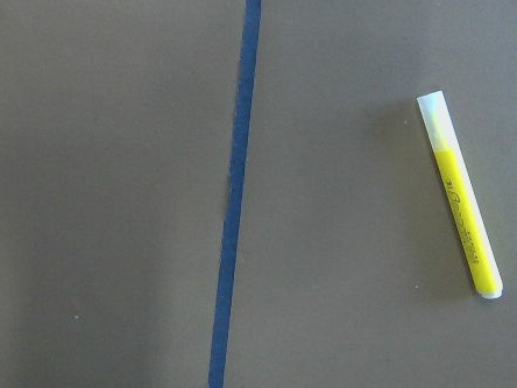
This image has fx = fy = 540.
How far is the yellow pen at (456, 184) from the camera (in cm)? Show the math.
True span ≈ 13.1 cm
Endpoints: (429, 95), (492, 298)
Span in the image = sqrt((492 - 429)^2 + (298 - 95)^2) = 213 px
Distance = focal length * true span / span in the image = 540 * 13.1 / 213 = 33.2 cm
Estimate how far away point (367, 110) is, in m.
0.338
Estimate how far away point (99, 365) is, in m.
0.343
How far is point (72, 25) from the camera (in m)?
0.338
